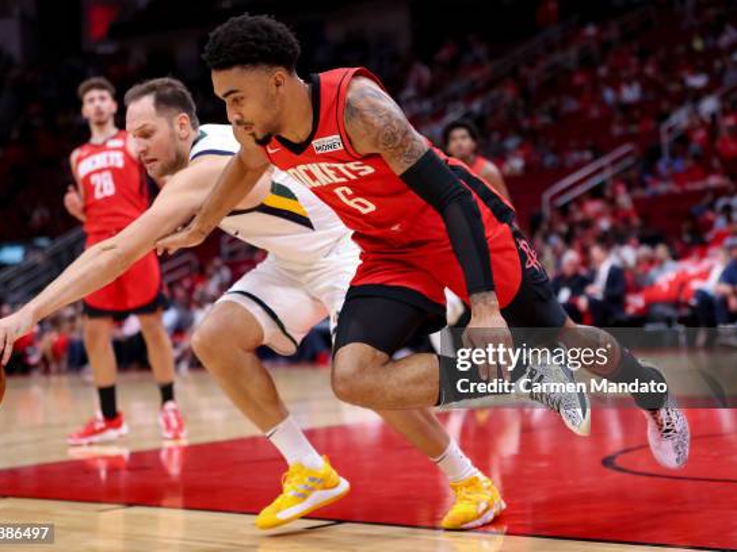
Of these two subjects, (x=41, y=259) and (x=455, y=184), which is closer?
(x=455, y=184)

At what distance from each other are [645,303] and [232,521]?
359 inches

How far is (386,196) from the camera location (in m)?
3.57

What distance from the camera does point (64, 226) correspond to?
23406mm

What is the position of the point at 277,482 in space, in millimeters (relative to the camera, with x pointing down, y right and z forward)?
(929, -411, 5011)

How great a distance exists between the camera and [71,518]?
428 centimetres

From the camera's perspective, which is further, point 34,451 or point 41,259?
point 41,259

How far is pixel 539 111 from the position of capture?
19.9 metres

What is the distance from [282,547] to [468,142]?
4.54 m

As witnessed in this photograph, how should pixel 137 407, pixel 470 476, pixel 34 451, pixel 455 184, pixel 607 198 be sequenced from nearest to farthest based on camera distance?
pixel 455 184, pixel 470 476, pixel 34 451, pixel 137 407, pixel 607 198

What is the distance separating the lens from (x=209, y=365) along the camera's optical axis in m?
4.24

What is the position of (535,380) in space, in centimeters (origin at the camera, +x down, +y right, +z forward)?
(34, 54, 360)

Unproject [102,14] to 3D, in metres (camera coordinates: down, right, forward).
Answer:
(-7.32, -7.43, 31.11)

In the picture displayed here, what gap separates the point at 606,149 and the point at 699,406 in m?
13.5

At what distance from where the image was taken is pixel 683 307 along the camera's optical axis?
39.7ft

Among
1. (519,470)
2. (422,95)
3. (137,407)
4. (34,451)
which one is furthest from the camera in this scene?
(422,95)

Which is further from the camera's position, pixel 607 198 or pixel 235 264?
pixel 235 264

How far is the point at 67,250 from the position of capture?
20.5 m

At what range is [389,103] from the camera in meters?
3.39

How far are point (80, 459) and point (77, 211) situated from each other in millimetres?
1803

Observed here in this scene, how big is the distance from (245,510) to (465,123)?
13.5ft

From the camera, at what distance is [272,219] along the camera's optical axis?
4.46 metres

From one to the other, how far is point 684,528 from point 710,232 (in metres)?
11.3
